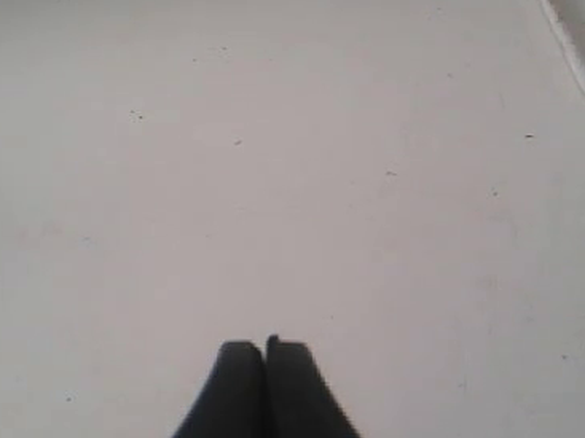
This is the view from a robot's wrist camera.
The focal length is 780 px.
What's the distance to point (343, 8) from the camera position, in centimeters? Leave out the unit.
46
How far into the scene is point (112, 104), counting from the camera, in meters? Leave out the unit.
0.40
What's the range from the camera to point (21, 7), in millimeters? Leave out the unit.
474
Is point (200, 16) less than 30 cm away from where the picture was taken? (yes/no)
No
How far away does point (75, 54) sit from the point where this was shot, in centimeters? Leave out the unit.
43
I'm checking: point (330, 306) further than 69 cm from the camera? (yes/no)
No
